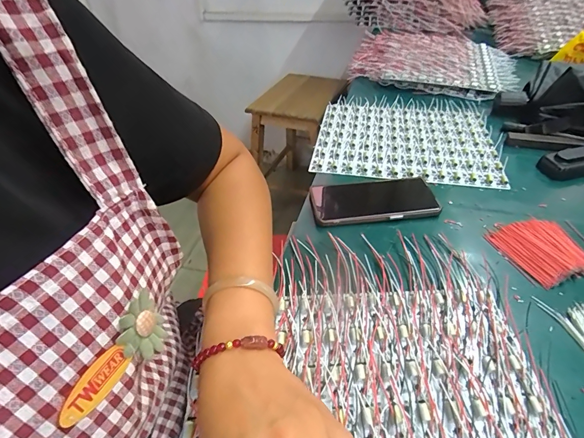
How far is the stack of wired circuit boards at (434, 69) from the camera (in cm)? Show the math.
Edge pixels: (354, 54), (520, 80)
Physical size ≈ 40.0 cm
Apparent size = √((520 - 354)² + (80 - 54)²) = 168 px
Focal length ≈ 340 px
Depth = focal length · physical size / apparent size = 340 · 40.0 / 168 = 81.0 cm
